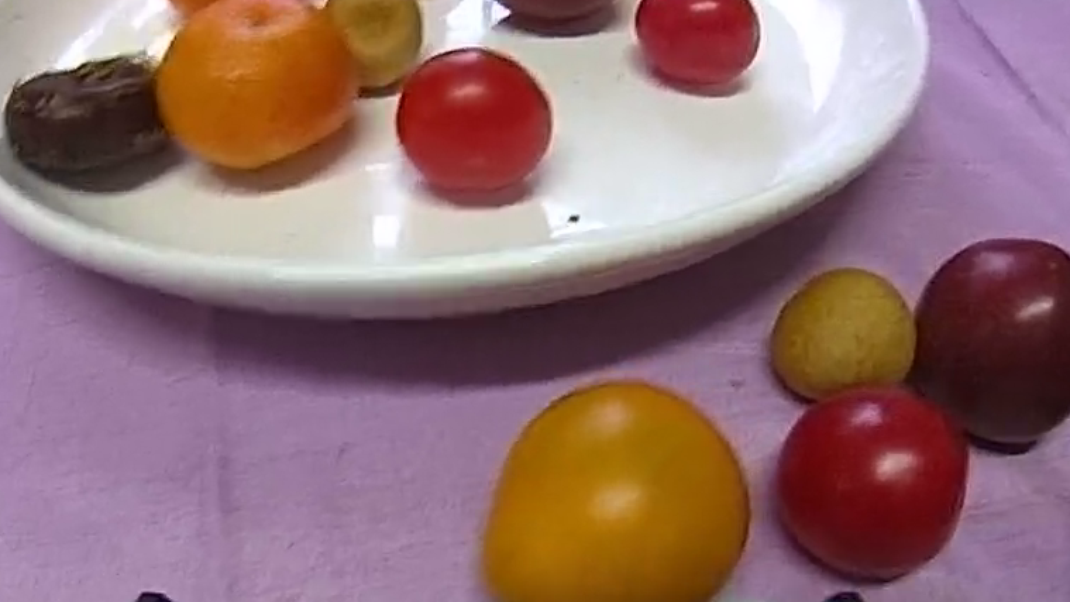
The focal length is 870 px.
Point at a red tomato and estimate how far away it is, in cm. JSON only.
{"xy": [474, 113], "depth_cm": 16.4}
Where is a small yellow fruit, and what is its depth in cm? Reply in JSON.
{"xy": [849, 330], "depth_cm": 14.7}
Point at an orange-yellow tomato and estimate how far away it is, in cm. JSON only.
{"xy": [622, 508], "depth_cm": 11.4}
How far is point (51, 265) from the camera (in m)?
0.182
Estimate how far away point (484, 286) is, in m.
0.132
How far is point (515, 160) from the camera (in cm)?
17.0
